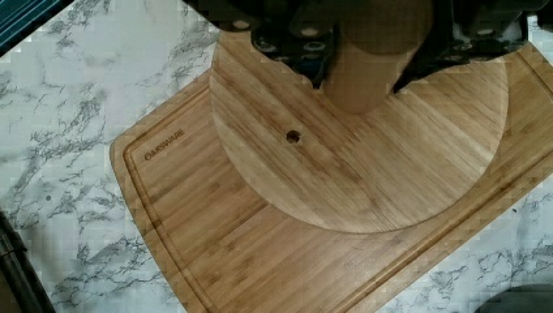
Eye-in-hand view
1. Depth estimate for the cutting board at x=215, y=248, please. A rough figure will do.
approx. 39 centimetres
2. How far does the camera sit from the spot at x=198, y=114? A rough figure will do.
approx. 43 centimetres
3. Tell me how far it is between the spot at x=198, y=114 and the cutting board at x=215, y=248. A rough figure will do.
approx. 14 centimetres
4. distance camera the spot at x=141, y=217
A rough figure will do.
approx. 41 centimetres
